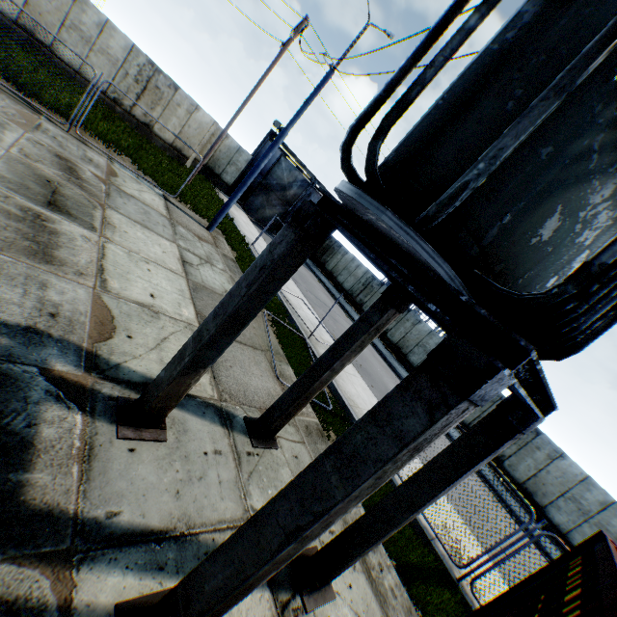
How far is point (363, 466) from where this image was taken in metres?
1.85

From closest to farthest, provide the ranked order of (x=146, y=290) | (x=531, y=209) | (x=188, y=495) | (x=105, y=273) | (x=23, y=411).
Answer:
(x=531, y=209)
(x=23, y=411)
(x=188, y=495)
(x=105, y=273)
(x=146, y=290)

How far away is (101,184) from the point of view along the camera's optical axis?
8883 millimetres

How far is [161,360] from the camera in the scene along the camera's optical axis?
203 inches

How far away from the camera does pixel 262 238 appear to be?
21.6m

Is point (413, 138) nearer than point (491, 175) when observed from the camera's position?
No

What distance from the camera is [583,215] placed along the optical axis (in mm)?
2512

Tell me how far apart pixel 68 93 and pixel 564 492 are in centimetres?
2932

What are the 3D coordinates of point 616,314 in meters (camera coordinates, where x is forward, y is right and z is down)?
(2.64, 2.64, 0.05)

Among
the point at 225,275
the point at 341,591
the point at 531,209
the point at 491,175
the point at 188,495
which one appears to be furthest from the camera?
the point at 225,275

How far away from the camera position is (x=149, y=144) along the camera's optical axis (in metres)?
17.6

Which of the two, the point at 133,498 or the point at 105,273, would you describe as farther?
the point at 105,273

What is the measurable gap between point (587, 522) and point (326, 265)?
2548 centimetres

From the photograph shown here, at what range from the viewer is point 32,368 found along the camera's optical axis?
3.54 metres

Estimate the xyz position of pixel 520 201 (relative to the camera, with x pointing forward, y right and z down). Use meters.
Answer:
(2.05, 1.40, -0.71)

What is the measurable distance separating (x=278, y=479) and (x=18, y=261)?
516 centimetres

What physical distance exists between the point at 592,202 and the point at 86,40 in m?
21.4

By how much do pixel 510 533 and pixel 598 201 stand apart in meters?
6.78

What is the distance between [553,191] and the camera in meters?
2.13

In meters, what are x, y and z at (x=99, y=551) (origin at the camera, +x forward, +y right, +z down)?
(2.74, -1.86, 2.17)

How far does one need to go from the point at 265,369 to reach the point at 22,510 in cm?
506

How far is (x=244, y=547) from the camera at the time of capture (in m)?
2.16

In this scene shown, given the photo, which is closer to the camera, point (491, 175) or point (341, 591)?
point (491, 175)
